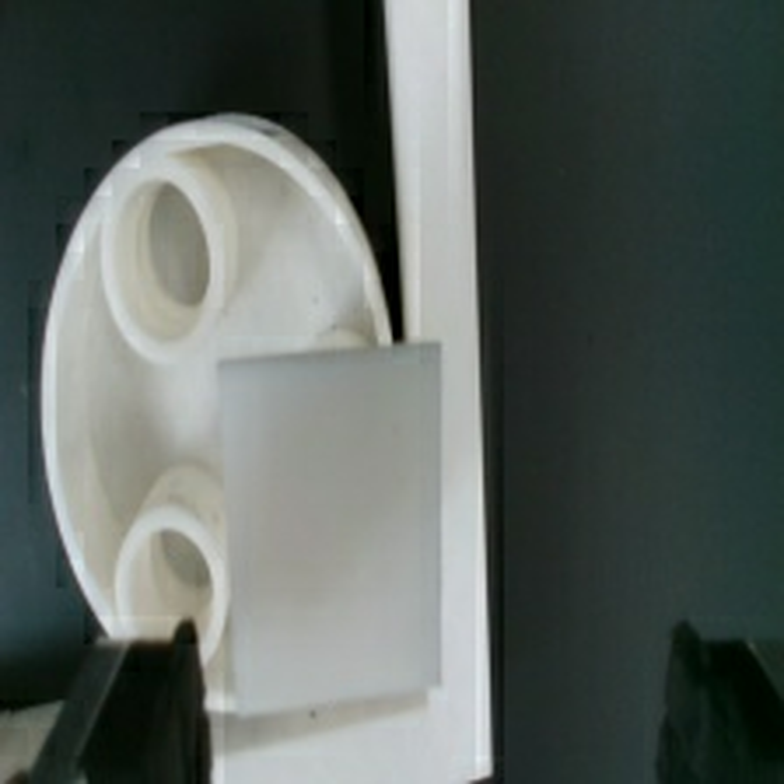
<question>gripper aperture needed for the leg block?
(a) 16 millimeters
(b) 34 millimeters</question>
<answer>b</answer>
<question>Any idea how far the seat located at (159, 351) is from the leg block located at (334, 526)?
(a) 41 millimeters
(b) 87 millimeters
(c) 182 millimeters</question>
<answer>b</answer>
<question>I need to know which of the leg block and the seat is farther from the camera.
(a) the seat
(b) the leg block</question>
<answer>a</answer>
